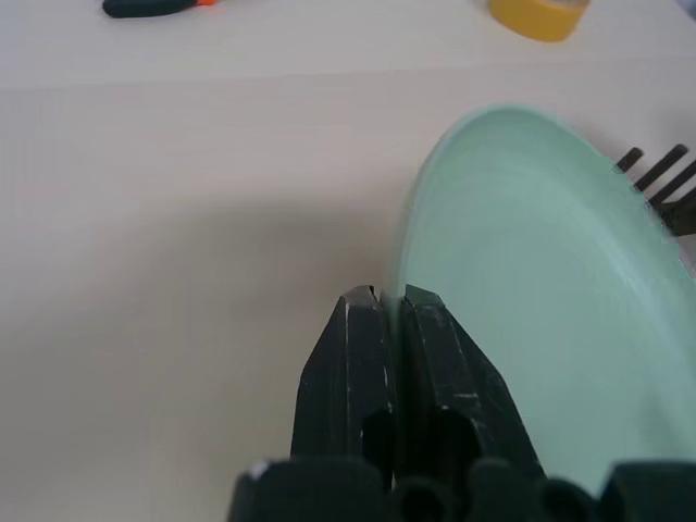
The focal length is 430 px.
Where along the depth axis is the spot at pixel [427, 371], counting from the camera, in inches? Looks like 2.6 in.
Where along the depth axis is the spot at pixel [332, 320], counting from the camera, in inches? Looks like 3.2 in.
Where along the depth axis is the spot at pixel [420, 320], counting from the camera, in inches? Looks like 3.0 in.
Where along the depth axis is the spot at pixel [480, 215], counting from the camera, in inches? Looks like 6.0 in.
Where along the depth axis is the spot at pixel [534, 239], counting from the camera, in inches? Looks like 6.8 in.
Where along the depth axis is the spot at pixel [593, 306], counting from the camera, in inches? Looks like 7.3 in.
